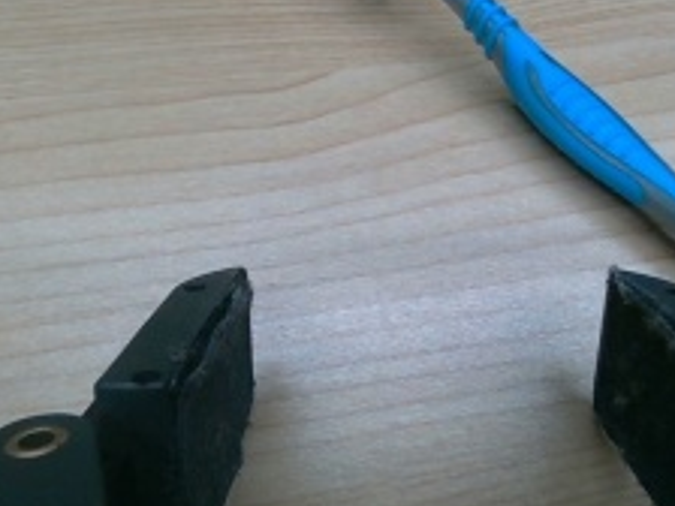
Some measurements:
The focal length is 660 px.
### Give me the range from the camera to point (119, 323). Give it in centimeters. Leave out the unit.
11.8

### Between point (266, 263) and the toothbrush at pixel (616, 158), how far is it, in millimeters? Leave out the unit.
68

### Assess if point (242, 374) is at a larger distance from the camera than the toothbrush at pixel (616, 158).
No

